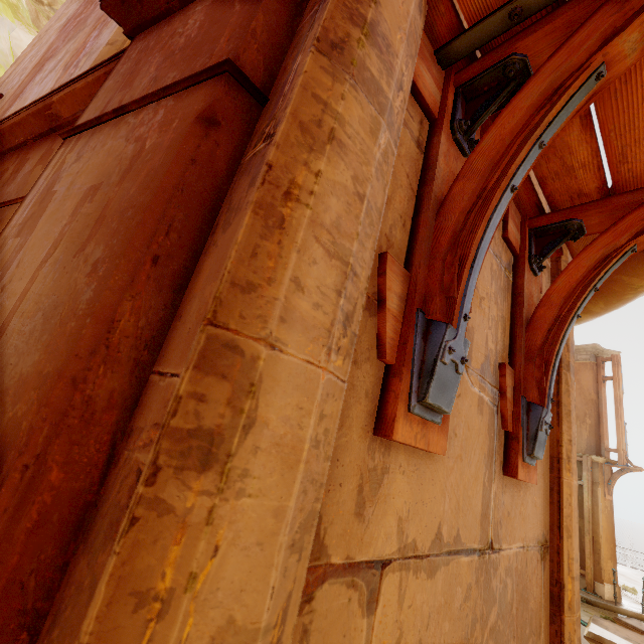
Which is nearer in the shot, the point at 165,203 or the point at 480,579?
the point at 165,203

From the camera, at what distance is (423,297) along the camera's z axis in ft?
3.36

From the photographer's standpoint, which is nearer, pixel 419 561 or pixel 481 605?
pixel 419 561

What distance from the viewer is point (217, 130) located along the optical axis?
95 cm

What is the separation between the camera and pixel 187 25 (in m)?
1.36

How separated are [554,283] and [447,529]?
4.58 feet

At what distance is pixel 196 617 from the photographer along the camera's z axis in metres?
0.44

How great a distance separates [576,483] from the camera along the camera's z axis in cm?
211

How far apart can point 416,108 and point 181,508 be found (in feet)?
4.77

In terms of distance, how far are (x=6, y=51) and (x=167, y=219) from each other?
29225 mm

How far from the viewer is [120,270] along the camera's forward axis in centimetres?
78

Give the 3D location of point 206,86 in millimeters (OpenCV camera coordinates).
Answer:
(-361, -739, 1008)

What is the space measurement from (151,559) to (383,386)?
67 cm

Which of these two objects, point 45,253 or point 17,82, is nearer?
point 45,253

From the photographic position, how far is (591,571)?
11.2 meters

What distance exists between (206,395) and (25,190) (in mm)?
2699

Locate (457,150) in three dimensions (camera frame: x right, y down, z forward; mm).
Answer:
(553, -701, 1316)

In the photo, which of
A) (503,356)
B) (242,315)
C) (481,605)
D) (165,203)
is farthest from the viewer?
(503,356)

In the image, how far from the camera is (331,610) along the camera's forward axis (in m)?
0.75

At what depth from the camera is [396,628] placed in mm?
902

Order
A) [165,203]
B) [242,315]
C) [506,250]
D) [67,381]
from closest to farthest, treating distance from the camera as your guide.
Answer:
[242,315], [67,381], [165,203], [506,250]

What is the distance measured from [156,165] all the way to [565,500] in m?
2.71

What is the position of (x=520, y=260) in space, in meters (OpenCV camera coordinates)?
(1.17, -0.36, 1.90)
